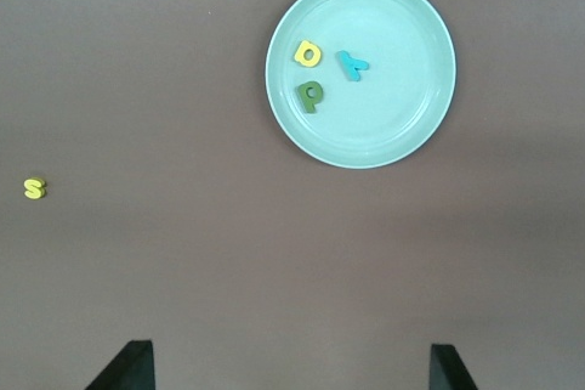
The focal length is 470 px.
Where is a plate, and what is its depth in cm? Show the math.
Position in the image: (365, 117)
Endpoints: (266, 72), (455, 72)
Size in pixels = 455 − 266 = 189 px
True size ≈ 19.8 cm
Depth = focal length × true size ÷ size in pixels = 470 × 19.8 ÷ 189 = 49.2 cm
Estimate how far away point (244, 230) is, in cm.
57.4
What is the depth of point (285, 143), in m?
0.540
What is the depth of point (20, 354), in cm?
63.4
